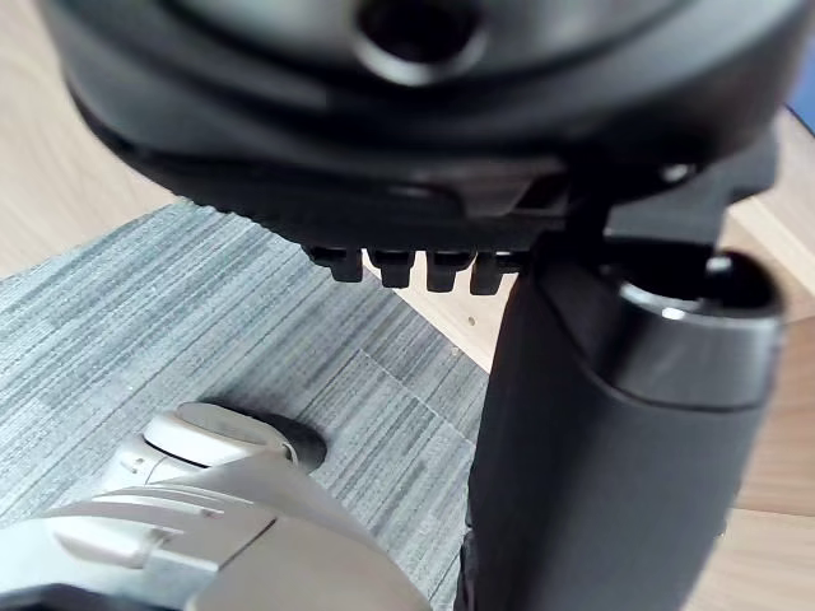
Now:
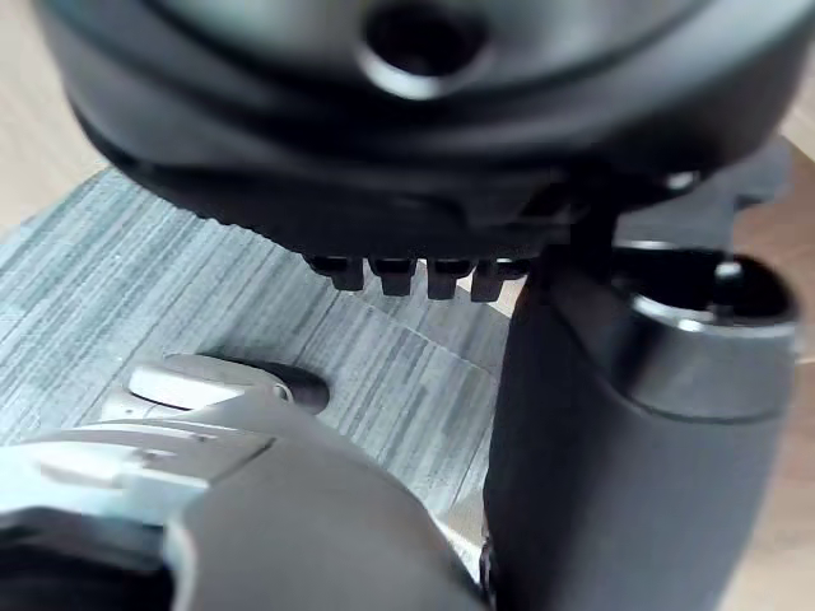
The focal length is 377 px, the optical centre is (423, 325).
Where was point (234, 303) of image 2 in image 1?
[253, 349]
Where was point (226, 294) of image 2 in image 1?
[247, 339]
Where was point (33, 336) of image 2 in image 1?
[56, 353]
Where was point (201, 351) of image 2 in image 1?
[210, 395]
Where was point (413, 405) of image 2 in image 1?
[409, 480]
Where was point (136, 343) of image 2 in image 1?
[151, 375]
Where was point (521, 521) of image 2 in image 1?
on the gripper
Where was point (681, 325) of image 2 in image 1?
moved
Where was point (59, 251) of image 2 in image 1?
[100, 275]
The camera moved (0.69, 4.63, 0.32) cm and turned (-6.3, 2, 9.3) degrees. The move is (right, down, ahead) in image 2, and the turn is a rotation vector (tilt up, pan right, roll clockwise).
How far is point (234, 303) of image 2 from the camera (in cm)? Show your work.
Same point in image 1: (253, 349)
Lens distortion: small
With the camera's turn undone = (253, 349) rotated by (6.3, -2, -9.3) degrees = (241, 336)
Disparity in y = 336 - 303 = 33 px
Pixels from centre = 336 - 325 = 11 px
Depth = (focal length · move down - pixels from centre · move ahead) / disparity = (377 · 4.63 - 11 · 0.32) / 33 = (1745.51 - 3.52) / 33 = 1741.99 / 33 = 52.8 cm
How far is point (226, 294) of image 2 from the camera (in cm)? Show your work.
Same point in image 1: (247, 339)
Lens distortion: small
With the camera's turn undone = (247, 339) rotated by (6.3, -2, -9.3) degrees = (232, 327)
Disparity in y = 327 - 294 = 33 px
Pixels from centre = 327 - 325 = 2 px
Depth = (focal length · move down - pixels from centre · move ahead) / disparity = (377 · 4.63 - 2 · 0.32) / 33 = (1745.51 - 0.64) / 33 = 1744.87 / 33 = 52.9 cm
